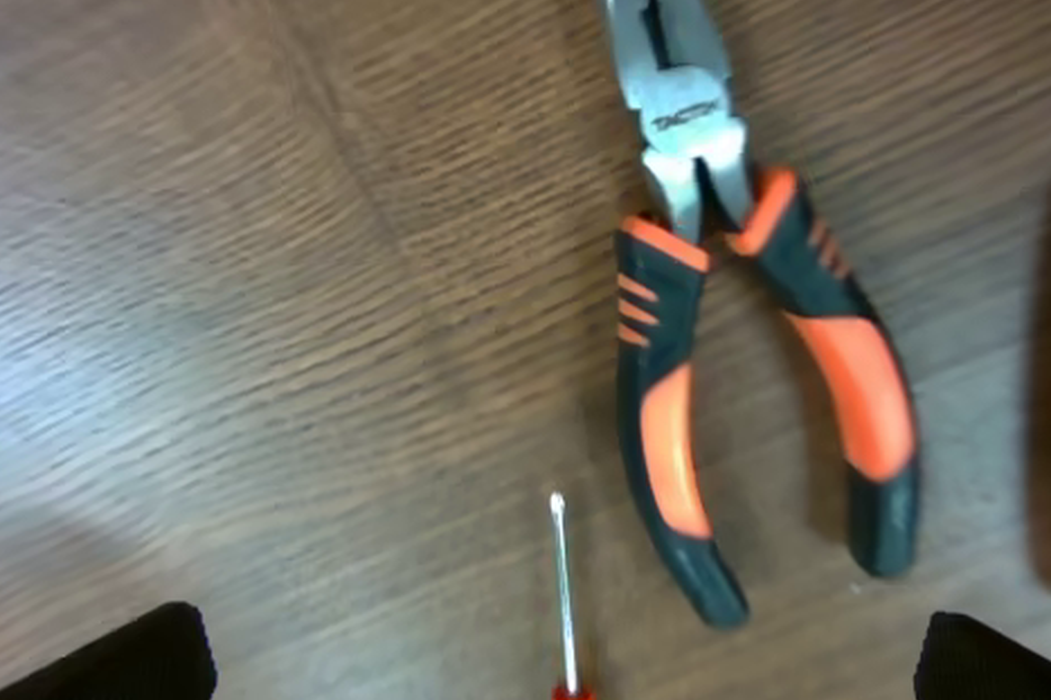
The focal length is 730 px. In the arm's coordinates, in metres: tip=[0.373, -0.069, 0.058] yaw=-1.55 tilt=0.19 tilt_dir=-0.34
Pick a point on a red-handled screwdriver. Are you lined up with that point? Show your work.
Red-handled screwdriver: at (566, 651)
Spot straight below the gripper: (543, 455)
Error right in the picture ≈ 0.005 m
Error up in the picture ≈ -0.050 m
Picture right, in the arm's axes = (cos(yaw), sin(yaw)) = (cos(-1.55), sin(-1.55)) = (0.021, -1.000)
Picture up, in the arm's axes = (-sin(yaw), cos(yaw)) = (1.000, 0.021)
Move = error right · picture right + error up · picture up = 0.005 · (0.021, -1.000) + (-0.050) · (1.000, 0.021) = (-0.050, -0.006) m
Goal = tip + move = (0.373, -0.069) + (-0.050, -0.006) = (0.323, -0.075) m
Length of the move = √((-0.050)² + (-0.006)²) = 0.050 m
Lined up (within 0.02 m)? 0.050 ≥ 0.02, so no
